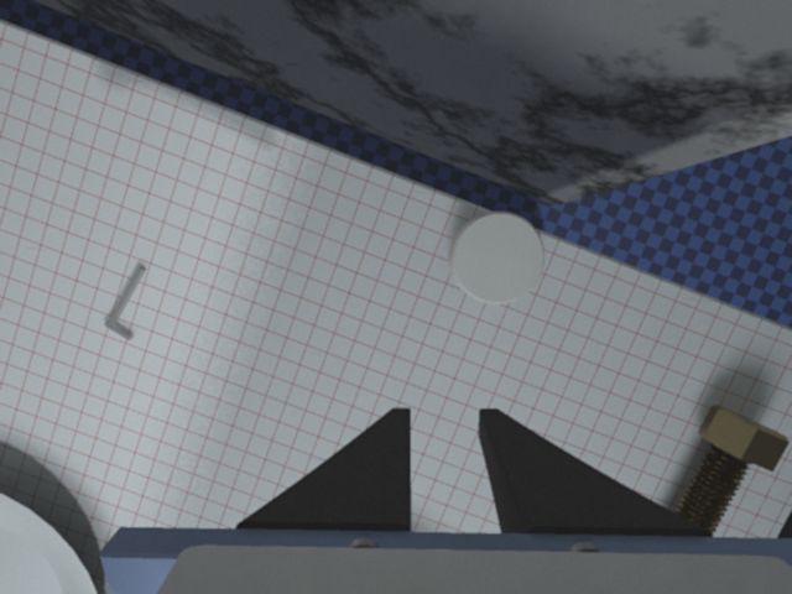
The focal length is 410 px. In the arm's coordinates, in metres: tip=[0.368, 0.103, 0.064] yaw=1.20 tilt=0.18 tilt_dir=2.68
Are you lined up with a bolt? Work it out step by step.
Bolt: at (728, 464)
Spot straight below the gripper: (423, 335)
Gap right in the image: about 0.162 m
Gap up in the image: about -0.066 m
Image right, in the arm's axes = (cos(yaw), sin(yaw)) = (cos(1.20), sin(1.20)) = (0.362, 0.932)
Image up, in the arm's axes = (-sin(yaw), cos(yaw)) = (-0.932, 0.362)
Move = gap right * image right + gap up * image up = 0.162 * (0.362, 0.932) + (-0.066) * (-0.932, 0.362) = (0.120, 0.127) m
Target = tip + move = (0.368, 0.103) + (0.120, 0.127) = (0.488, 0.230) m
Length of the move = sqrt(0.120^2 + 0.127^2) = 0.175 m
Lined up (within 0.02 m)? 0.175 >= 0.02, so no
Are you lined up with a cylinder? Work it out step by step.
Cylinder: at (496, 258)
Spot straight below the gripper: (423, 335)
Gap right in the image: about 0.037 m
Gap up in the image: about 0.045 m
Image right, in the arm's axes = (cos(yaw), sin(yaw)) = (cos(1.20), sin(1.20)) = (0.362, 0.932)
Image up, in the arm's axes = (-sin(yaw), cos(yaw)) = (-0.932, 0.362)
Move = gap right * image right + gap up * image up = 0.037 * (0.362, 0.932) + 0.045 * (-0.932, 0.362) = (-0.029, 0.051) m
Target = tip + move = (0.368, 0.103) + (-0.029, 0.051) = (0.339, 0.154) m
Length of the move = sqrt((-0.029)^2 + 0.051^2) = 0.059 m
Lined up (within 0.02 m)? 0.059 >= 0.02, so no
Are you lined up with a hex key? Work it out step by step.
Hex key: at (124, 303)
Spot straight below the gripper: (423, 335)
Gap right in the image: about -0.170 m
Gap up in the image: about 0.020 m
Image right, in the arm's axes = (cos(yaw), sin(yaw)) = (cos(1.20), sin(1.20)) = (0.362, 0.932)
Image up, in the arm's axes = (-sin(yaw), cos(yaw)) = (-0.932, 0.362)
Move = gap right * image right + gap up * image up = -0.170 * (0.362, 0.932) + 0.020 * (-0.932, 0.362) = (-0.080, -0.151) m
Target = tip + move = (0.368, 0.103) + (-0.080, -0.151) = (0.288, -0.048) m
Length of the move = sqrt((-0.080)^2 + (-0.151)^2) = 0.171 m
Lined up (within 0.02 m)? 0.171 >= 0.02, so no
